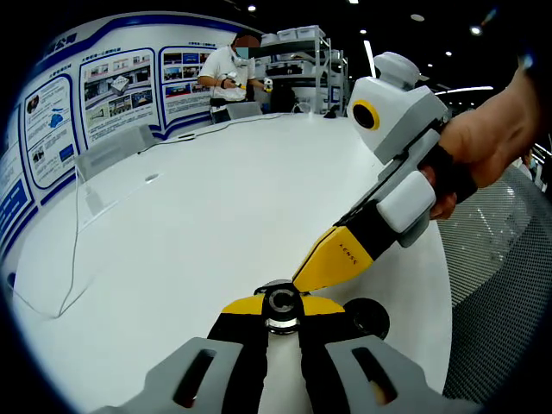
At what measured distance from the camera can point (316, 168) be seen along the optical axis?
1.207 feet

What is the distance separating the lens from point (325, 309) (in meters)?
0.083

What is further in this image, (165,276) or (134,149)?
(134,149)

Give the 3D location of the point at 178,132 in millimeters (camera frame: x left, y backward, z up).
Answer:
(1330, -1944, 1033)

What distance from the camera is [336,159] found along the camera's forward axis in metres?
0.422

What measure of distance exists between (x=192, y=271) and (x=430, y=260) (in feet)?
0.876

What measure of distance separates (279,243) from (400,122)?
163 mm

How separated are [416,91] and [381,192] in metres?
0.084

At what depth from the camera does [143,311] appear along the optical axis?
0.117 metres

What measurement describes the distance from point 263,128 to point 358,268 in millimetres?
834

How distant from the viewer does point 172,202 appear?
0.904 ft

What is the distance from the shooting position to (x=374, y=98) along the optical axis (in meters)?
0.101

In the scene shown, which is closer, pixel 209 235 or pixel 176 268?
pixel 176 268

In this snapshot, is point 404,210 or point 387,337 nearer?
point 404,210

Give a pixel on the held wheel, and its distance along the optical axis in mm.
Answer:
[280,304], 129 mm

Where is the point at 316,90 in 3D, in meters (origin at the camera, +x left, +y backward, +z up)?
(-0.461, -1.910, 1.541)

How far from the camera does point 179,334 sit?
108mm

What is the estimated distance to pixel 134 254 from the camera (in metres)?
0.176
